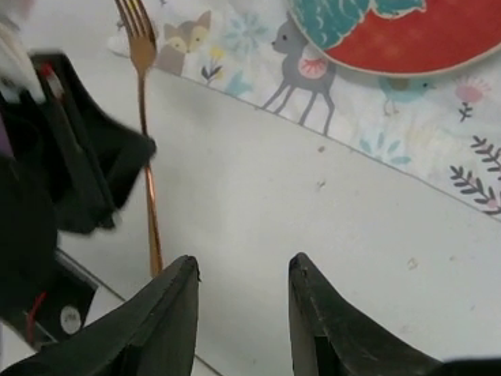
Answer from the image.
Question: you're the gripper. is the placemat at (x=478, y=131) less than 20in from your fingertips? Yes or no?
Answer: Yes.

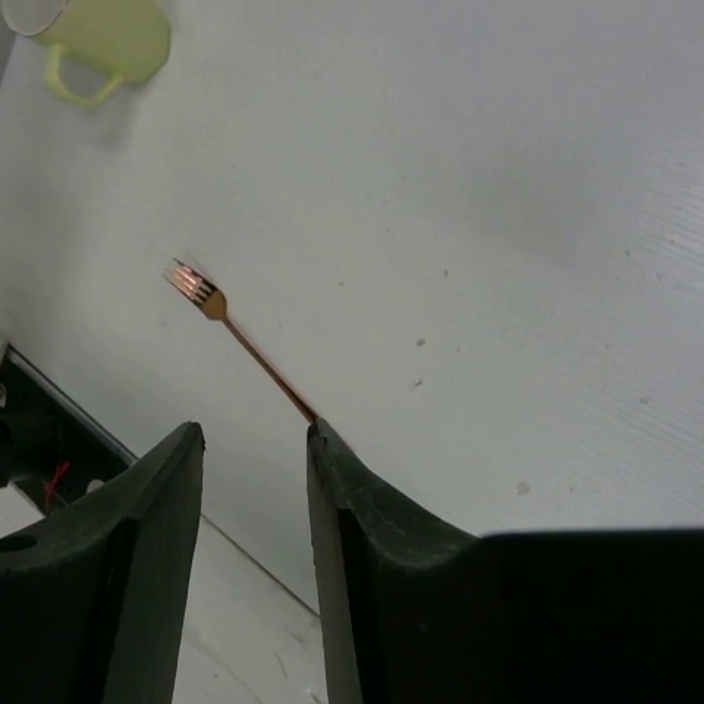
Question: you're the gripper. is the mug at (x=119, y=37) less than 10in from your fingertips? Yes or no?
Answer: No.

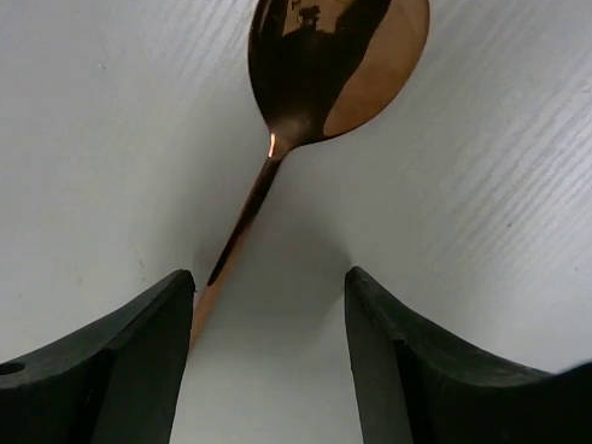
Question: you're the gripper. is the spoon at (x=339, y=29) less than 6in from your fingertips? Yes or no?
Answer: Yes.

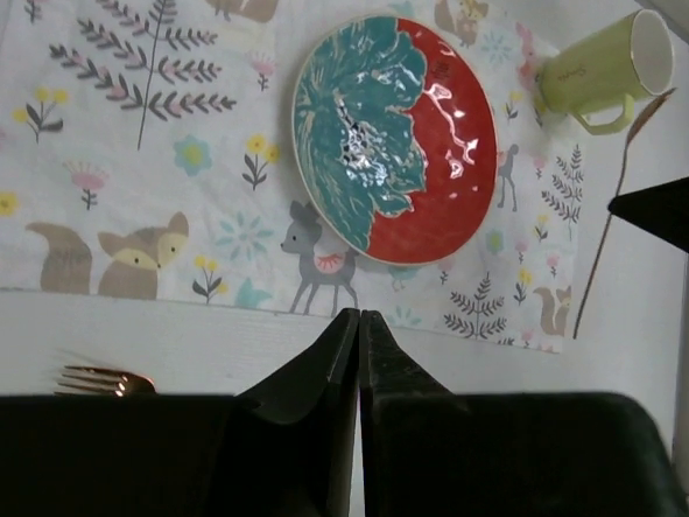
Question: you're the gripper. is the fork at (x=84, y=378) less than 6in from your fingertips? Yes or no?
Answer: No.

